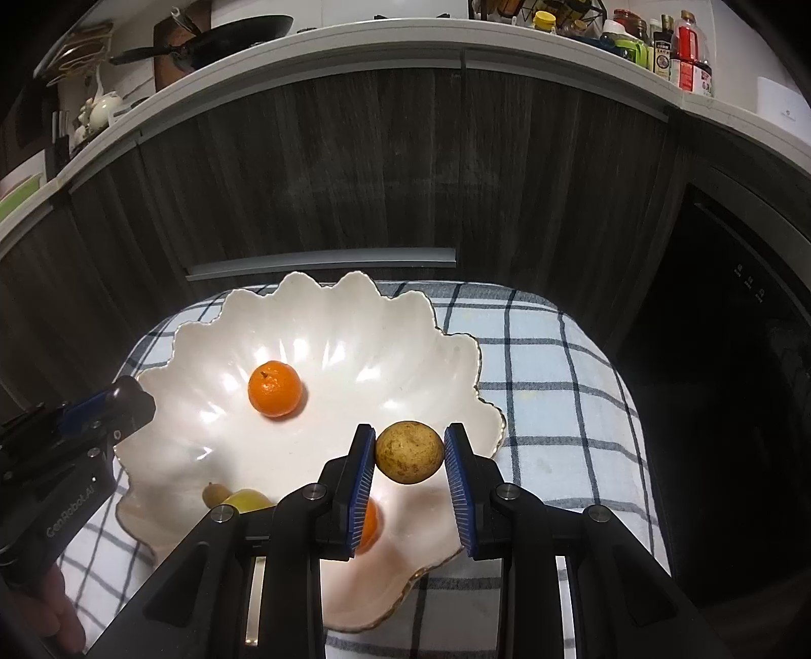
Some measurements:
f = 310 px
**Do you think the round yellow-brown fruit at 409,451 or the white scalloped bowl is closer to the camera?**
Looks like the round yellow-brown fruit.

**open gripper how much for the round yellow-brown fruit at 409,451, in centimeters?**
Best guess: 2.4 cm.

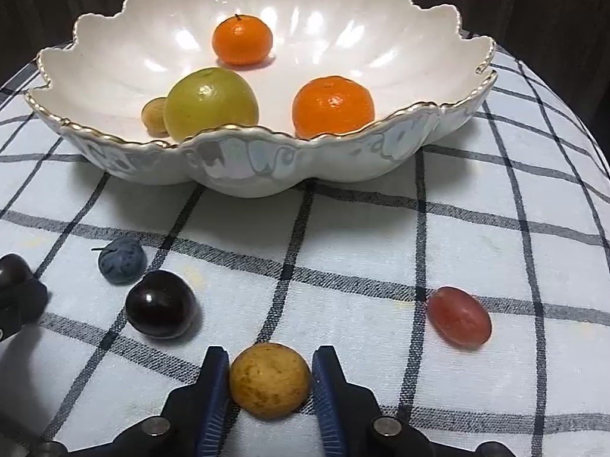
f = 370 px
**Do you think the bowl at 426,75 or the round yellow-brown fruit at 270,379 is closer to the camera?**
Looks like the round yellow-brown fruit.

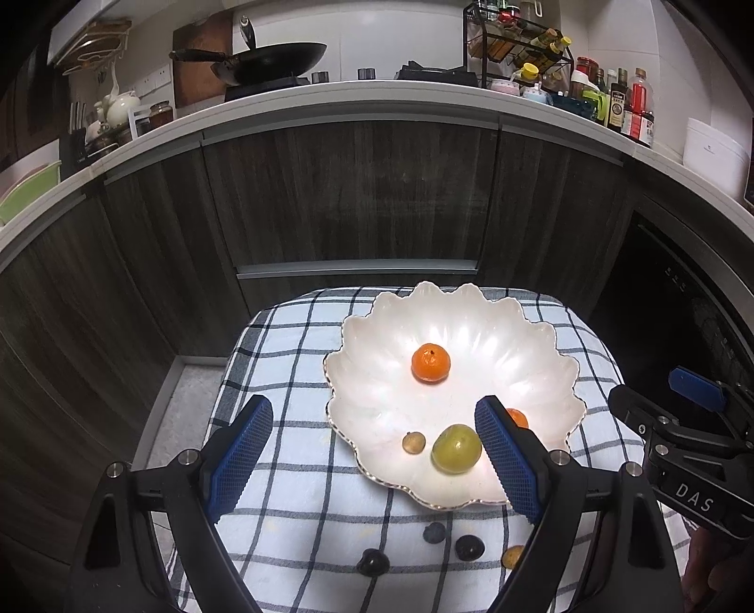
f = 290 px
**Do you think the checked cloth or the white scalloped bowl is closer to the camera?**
Looks like the checked cloth.

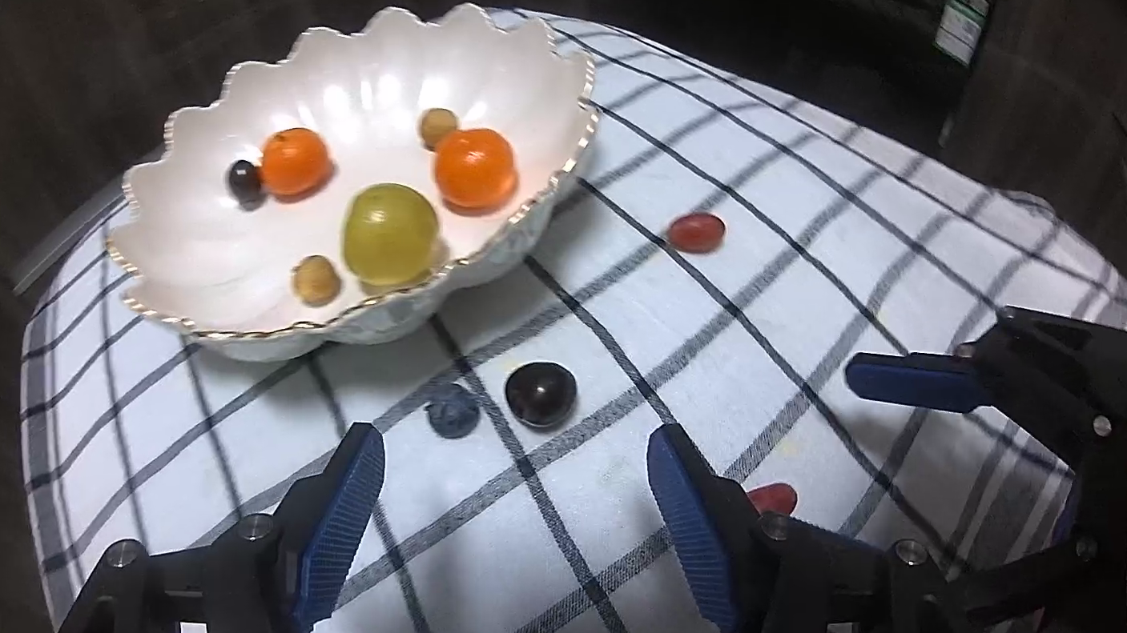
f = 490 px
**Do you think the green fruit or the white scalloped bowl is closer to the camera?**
Looks like the green fruit.

